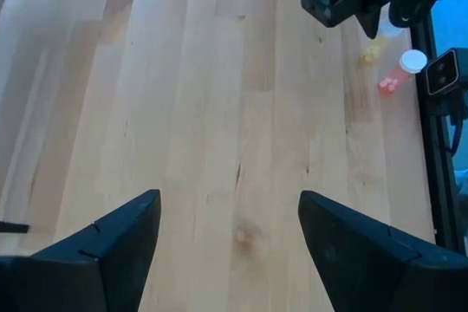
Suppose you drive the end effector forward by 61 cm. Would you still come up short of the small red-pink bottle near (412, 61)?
no
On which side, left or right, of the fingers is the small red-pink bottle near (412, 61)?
right
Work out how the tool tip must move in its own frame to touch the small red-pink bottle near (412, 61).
23.6 cm right / 5.1 cm up / 24.9 cm forward
